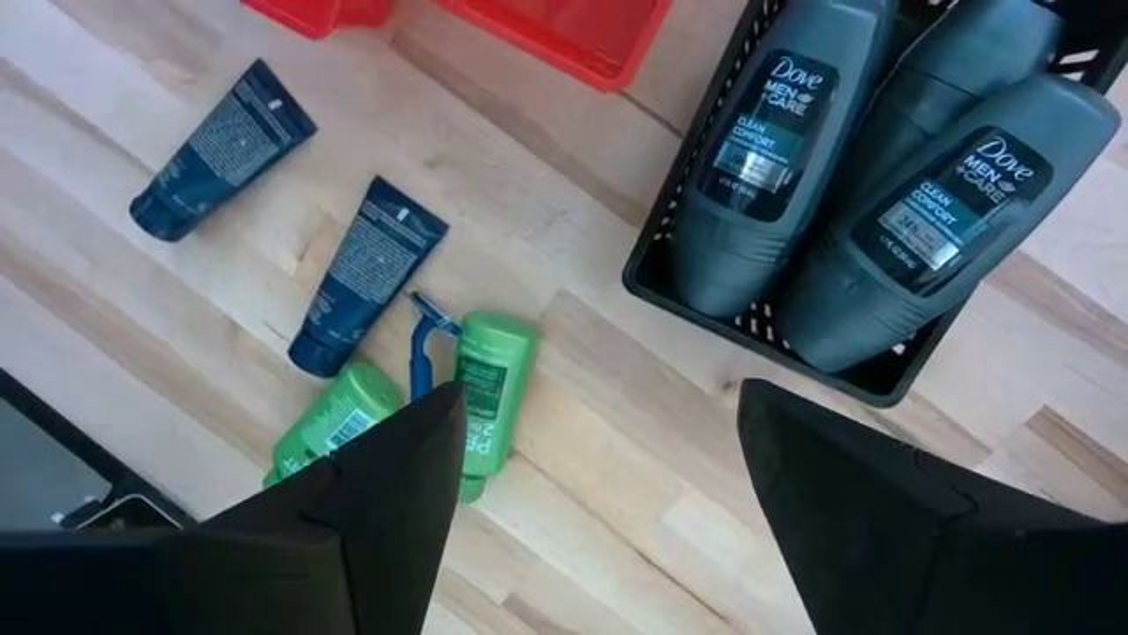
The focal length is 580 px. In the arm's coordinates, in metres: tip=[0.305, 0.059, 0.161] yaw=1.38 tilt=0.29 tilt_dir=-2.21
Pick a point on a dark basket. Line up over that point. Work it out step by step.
Dark basket: at (698, 297)
Where the gripper would land: (670, 295)
Error right in the picture ≈ 0.010 m
Error up in the picture ≈ 0.000 m
Picture right, in the arm's axes = (cos(yaw), sin(yaw)) = (cos(1.38), sin(1.38)) = (0.190, 0.982)
Picture up, in the arm's axes = (-sin(yaw), cos(yaw)) = (-0.982, 0.190)
Move = error right × picture right + error up × picture up = 0.010 × (0.190, 0.982) + 0.000 × (-0.982, 0.190) = (0.002, 0.010) m
Target = tip + move = (0.305, 0.059) + (0.002, 0.010) = (0.307, 0.069) m
Length of the move = √(0.002² + 0.010²) = 0.010 m
Lined up already (within 0.02 m)? 0.010 < 0.02, so yes
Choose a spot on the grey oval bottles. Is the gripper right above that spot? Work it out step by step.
Grey oval bottles: at (776, 150)
Where the gripper would land: (670, 295)
Error right in the picture ≈ 0.033 m
Error up in the picture ≈ 0.052 m
Picture right, in the arm's axes = (cos(yaw), sin(yaw)) = (cos(1.38), sin(1.38)) = (0.190, 0.982)
Picture up, in the arm's axes = (-sin(yaw), cos(yaw)) = (-0.982, 0.190)
Move = error right × picture right + error up × picture up = 0.033 × (0.190, 0.982) + 0.052 × (-0.982, 0.190) = (-0.045, 0.042) m
Target = tip + move = (0.305, 0.059) + (-0.045, 0.042) = (0.260, 0.101) m
Length of the move = √((-0.045)² + 0.042²) = 0.062 m
Lined up (within 0.02 m)? 0.062 ≥ 0.02, so no
